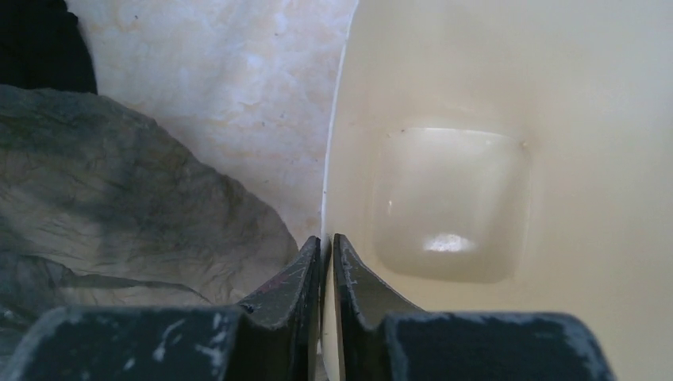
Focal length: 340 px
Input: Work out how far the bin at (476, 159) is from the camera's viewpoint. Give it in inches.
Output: 14.4
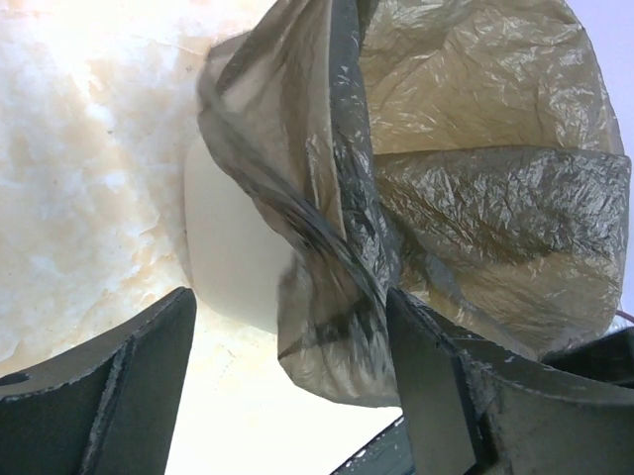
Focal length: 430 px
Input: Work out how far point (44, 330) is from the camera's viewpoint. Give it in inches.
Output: 12.7
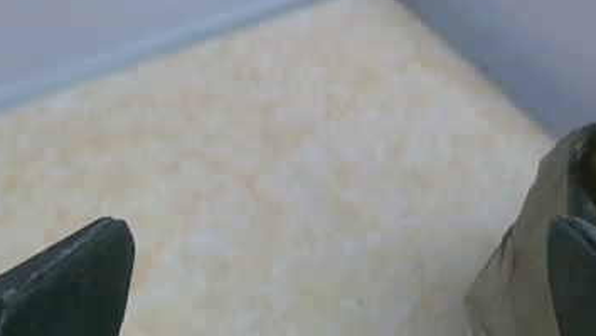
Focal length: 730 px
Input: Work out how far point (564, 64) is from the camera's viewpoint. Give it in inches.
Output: 37.4
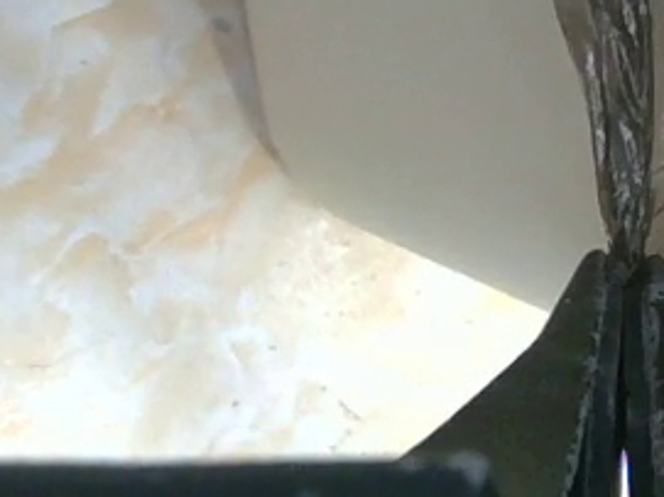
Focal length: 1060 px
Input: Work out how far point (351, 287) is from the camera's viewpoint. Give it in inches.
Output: 13.2
